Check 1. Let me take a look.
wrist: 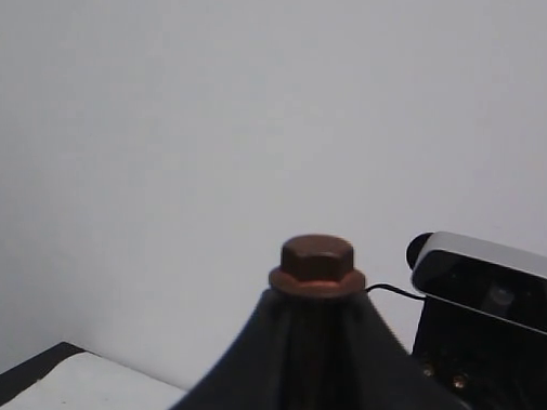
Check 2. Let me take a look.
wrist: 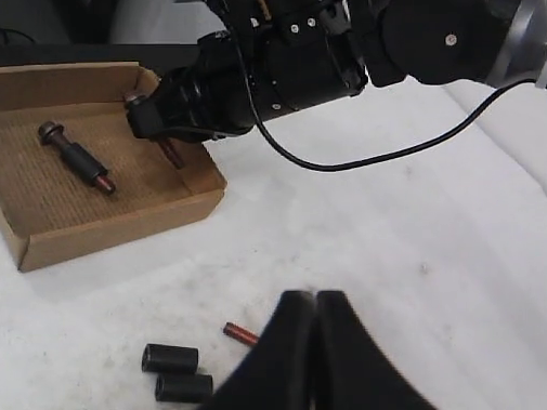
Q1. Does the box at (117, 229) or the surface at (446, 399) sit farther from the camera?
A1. The surface at (446, 399)

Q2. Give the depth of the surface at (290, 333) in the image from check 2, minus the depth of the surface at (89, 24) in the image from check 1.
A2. -582 millimetres

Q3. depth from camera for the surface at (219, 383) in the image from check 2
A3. Roughly 376 millimetres

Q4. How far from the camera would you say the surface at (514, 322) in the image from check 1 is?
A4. Roughly 214 millimetres

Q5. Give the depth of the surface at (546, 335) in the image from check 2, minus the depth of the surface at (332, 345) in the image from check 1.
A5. 454 millimetres

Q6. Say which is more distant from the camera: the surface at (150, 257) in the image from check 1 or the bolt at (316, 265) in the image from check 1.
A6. The surface at (150, 257) in the image from check 1

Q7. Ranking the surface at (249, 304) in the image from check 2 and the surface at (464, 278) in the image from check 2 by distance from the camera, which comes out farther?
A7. The surface at (464, 278) in the image from check 2

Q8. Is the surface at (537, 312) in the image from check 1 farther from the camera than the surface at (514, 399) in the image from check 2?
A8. No

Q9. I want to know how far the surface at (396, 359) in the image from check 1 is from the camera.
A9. Roughly 87 millimetres

